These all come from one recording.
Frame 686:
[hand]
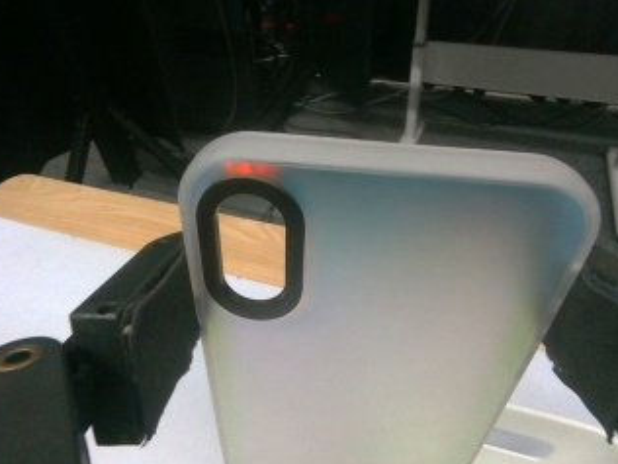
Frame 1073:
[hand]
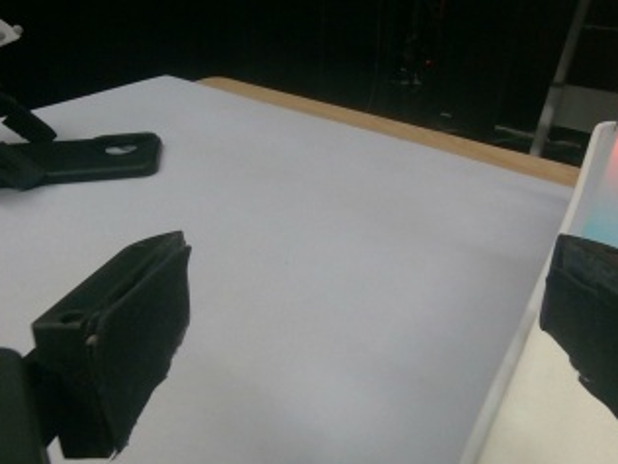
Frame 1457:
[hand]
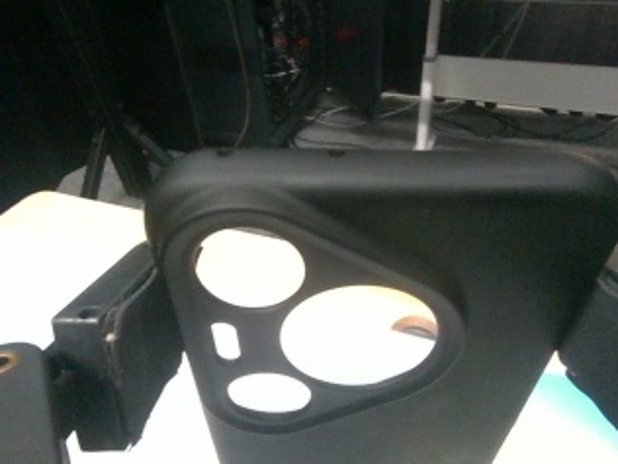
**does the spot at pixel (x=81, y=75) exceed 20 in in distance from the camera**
yes

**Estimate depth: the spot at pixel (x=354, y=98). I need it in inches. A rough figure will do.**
roughly 69 in

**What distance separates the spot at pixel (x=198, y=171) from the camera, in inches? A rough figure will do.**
roughly 3 in

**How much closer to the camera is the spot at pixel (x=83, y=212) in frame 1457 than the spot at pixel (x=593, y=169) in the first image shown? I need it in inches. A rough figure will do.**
37 in

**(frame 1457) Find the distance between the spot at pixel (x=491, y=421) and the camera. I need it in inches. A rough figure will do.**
roughly 4 in

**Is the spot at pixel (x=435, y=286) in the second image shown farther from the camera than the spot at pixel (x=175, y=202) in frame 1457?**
yes

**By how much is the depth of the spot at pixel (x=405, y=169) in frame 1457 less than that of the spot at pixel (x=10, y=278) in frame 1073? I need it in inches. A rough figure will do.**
8 in

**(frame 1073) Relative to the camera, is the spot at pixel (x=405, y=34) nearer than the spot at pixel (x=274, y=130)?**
no

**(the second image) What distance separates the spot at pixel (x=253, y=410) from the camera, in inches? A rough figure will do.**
roughly 8 in

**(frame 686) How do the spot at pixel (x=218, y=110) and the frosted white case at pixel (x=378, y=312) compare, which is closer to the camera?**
the frosted white case at pixel (x=378, y=312)

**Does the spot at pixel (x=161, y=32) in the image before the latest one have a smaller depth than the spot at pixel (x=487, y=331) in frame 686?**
no

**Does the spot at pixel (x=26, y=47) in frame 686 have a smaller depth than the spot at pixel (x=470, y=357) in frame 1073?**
no

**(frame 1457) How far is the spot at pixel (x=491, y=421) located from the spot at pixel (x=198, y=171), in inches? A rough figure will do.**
roughly 3 in

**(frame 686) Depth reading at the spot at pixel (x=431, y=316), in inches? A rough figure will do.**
roughly 3 in

